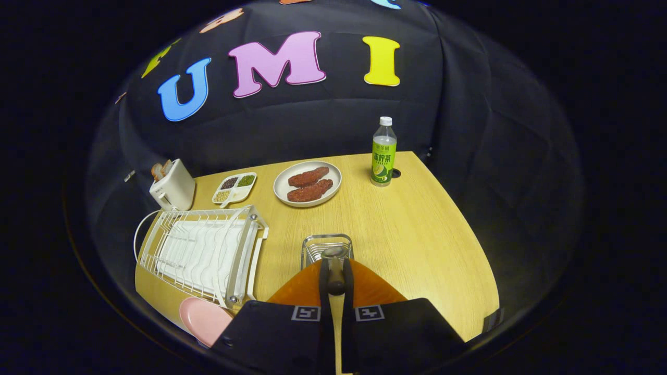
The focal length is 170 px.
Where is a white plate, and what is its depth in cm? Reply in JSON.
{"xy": [307, 183], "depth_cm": 48.2}
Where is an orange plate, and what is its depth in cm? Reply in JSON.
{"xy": [375, 289], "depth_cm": 8.6}
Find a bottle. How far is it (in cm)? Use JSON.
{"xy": [384, 152], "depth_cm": 39.2}
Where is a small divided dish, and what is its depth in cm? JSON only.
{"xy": [234, 187], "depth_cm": 50.1}
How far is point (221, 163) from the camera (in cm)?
65.3
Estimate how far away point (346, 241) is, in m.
0.335
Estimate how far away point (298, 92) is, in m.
0.520
